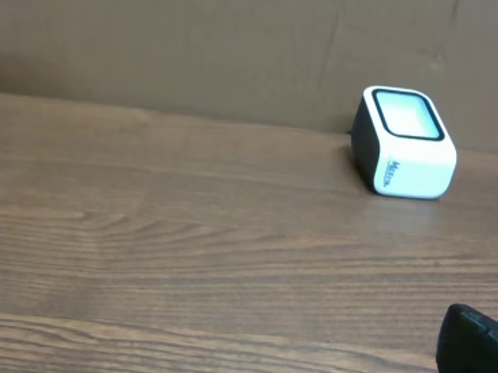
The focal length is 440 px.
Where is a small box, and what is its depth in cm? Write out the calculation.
Position in the image: (405, 154)
Edge pixels: (352, 138), (454, 146)
Size in the image = √((454 − 352)² + (146 − 138)²) = 102 px
True size ≈ 11.3 cm
Depth = focal length × true size ÷ size in the image = 440 × 11.3 ÷ 102 = 48.7 cm
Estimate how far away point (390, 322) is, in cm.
32.9
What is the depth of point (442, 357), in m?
0.092
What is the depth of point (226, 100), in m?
0.623
